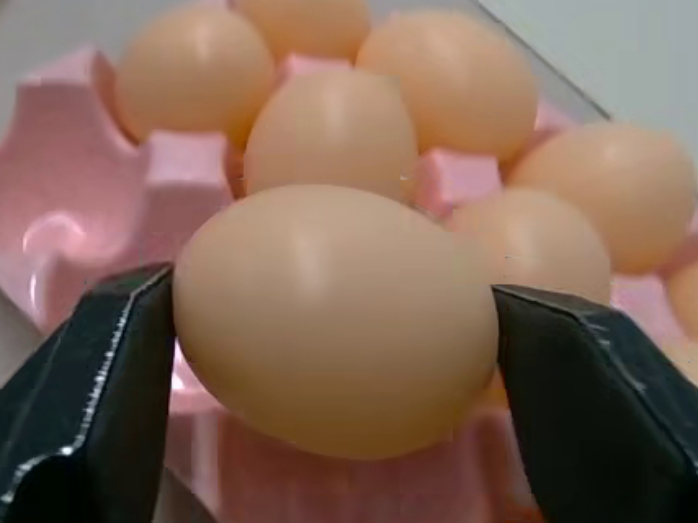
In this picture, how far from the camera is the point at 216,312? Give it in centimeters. It's 8.8 centimeters away.
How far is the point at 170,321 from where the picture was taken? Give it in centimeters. It's 9.5 centimeters away.
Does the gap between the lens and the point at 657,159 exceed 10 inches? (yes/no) No.
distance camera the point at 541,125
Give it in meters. Somewhere near 0.176 meters.
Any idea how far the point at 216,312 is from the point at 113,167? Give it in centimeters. Straight line: 8.5 centimeters.
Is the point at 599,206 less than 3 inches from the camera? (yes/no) No.
